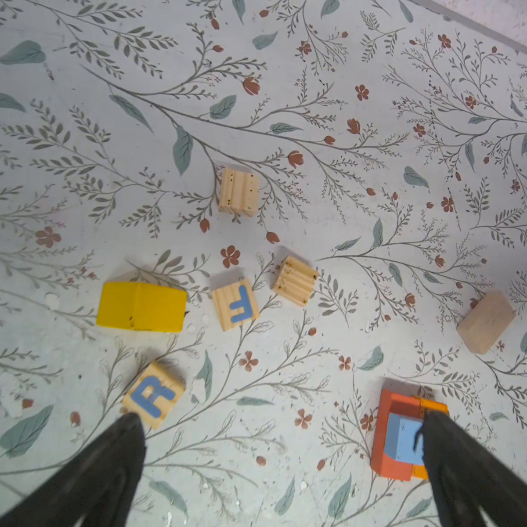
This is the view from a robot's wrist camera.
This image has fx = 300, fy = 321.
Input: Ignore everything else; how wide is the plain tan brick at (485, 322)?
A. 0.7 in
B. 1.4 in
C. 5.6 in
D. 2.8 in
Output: B.
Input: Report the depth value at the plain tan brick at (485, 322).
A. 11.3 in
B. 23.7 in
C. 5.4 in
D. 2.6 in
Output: A.
